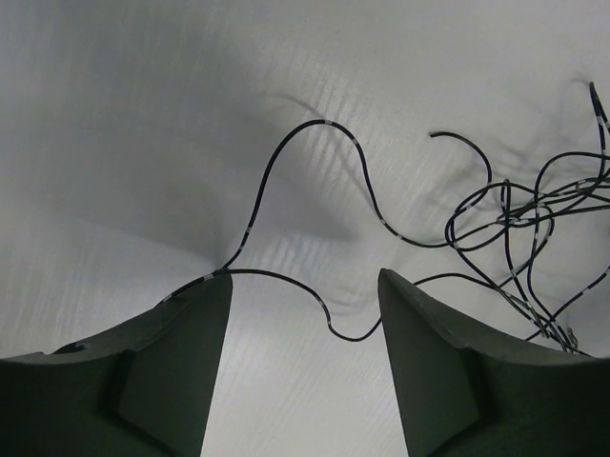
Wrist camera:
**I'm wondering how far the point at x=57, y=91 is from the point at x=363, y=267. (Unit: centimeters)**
13.4 cm.

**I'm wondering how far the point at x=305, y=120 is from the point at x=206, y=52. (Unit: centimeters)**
4.0 cm.

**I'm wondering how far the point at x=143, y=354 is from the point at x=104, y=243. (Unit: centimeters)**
8.2 cm.

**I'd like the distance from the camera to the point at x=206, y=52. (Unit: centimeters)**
12.1 cm.

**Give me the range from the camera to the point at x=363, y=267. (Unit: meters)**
0.171 m.

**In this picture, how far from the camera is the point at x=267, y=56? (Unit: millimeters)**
125 mm.

